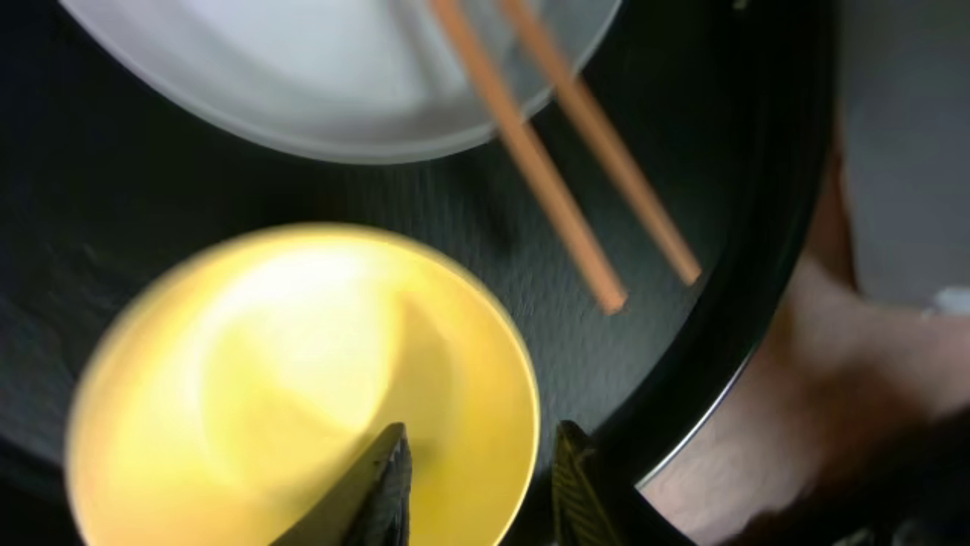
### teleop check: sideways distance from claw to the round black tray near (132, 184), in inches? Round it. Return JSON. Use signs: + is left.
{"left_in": 4}

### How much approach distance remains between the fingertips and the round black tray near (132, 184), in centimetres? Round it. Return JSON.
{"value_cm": 8}

